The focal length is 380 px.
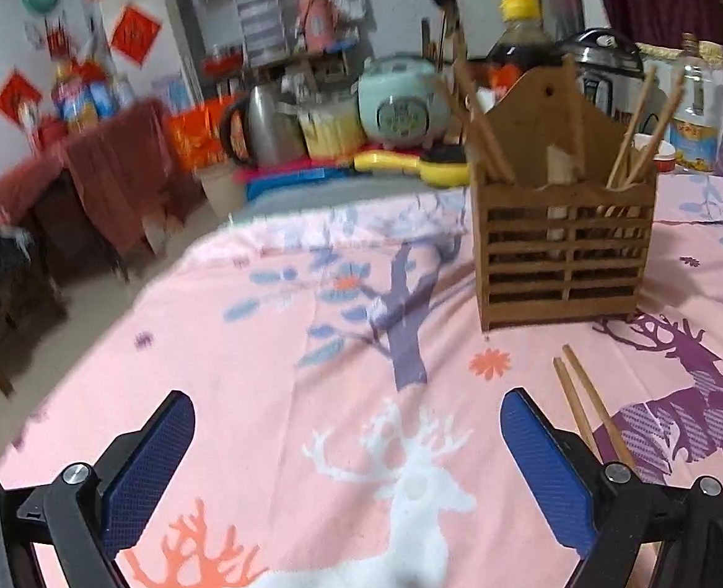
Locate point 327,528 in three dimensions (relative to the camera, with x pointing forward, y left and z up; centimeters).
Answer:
(17.5, 1.7, -12.5)

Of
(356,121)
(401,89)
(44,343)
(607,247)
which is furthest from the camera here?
(44,343)

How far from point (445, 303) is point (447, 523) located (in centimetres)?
19.6

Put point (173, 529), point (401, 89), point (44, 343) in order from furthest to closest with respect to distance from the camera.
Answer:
1. point (44, 343)
2. point (401, 89)
3. point (173, 529)

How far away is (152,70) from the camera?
69.33 inches

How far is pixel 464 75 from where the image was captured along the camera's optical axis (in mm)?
191

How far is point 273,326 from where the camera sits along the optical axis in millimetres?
342

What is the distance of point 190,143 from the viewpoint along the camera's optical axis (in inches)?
68.03

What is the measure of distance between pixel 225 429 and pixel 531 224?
0.258 meters

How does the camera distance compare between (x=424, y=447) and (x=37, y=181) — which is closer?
(x=424, y=447)

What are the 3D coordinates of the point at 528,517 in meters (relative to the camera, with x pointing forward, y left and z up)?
(0.160, -0.088, -0.116)

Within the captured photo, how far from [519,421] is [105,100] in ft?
6.404

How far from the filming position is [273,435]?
23.6cm

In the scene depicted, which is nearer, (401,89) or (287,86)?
(401,89)

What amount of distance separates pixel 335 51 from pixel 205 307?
1.858 metres

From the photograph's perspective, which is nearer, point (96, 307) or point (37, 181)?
point (37, 181)

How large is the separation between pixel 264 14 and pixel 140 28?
0.813 m

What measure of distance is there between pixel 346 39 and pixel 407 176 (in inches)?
62.94

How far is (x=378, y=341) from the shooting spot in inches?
11.85

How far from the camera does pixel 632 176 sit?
215 millimetres

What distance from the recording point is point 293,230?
1.682 feet

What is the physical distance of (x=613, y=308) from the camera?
0.265m

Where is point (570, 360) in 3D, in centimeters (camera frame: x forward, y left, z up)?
(24.4, -15.2, -4.8)
